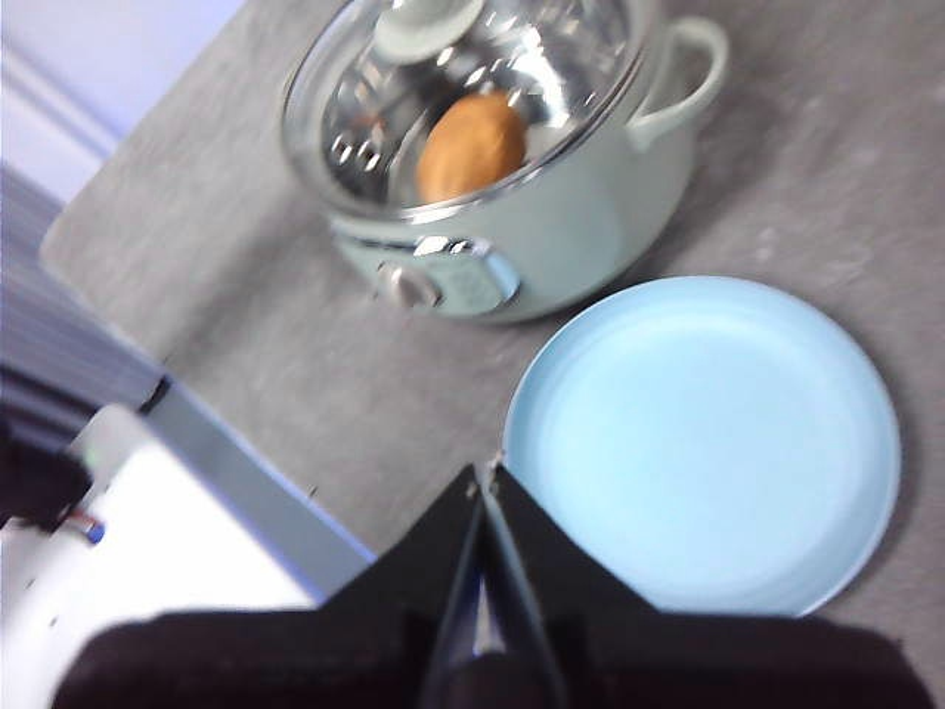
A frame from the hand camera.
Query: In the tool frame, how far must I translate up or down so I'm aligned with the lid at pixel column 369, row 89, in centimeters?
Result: Move the gripper 7.5 cm up.
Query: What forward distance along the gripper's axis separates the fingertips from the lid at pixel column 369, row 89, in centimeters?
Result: About 38.2 cm.
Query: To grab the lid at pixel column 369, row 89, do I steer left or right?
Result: I'd say left.
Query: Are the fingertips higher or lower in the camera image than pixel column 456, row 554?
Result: The fingertips are higher in the camera image.
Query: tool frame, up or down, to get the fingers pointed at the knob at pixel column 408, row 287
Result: Move the gripper down.
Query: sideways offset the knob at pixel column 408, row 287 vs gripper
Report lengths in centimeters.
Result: Probably 4.4 cm left.
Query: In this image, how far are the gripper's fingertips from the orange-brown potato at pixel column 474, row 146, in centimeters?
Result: My estimate: 31.0 cm.
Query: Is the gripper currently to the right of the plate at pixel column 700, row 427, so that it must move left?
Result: no
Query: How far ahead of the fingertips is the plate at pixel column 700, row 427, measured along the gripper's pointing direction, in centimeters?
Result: 21.9 cm or so.
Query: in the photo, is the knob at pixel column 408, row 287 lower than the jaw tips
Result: No.
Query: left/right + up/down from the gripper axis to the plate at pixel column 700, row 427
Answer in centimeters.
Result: It's 12.2 cm right and 10.3 cm down.
